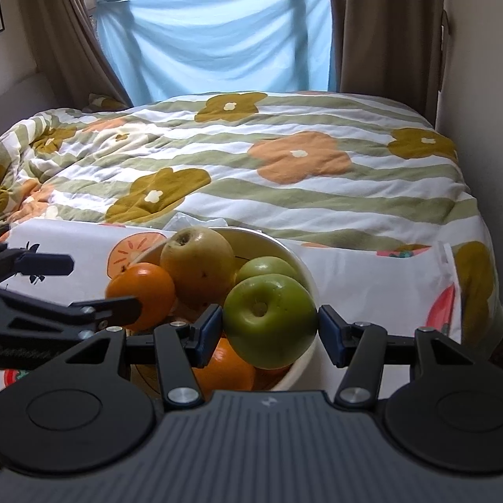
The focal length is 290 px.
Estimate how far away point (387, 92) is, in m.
1.155
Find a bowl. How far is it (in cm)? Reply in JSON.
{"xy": [249, 245], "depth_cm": 29.8}
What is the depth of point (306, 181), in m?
0.712
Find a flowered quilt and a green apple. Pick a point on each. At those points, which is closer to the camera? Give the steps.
Flowered quilt: pixel (343, 170), depth ≈ 73.3 cm
Green apple: pixel (269, 314), depth ≈ 12.6 cm
Comparison: 12.6 < 73.3
Answer: green apple
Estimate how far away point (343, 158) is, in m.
0.767
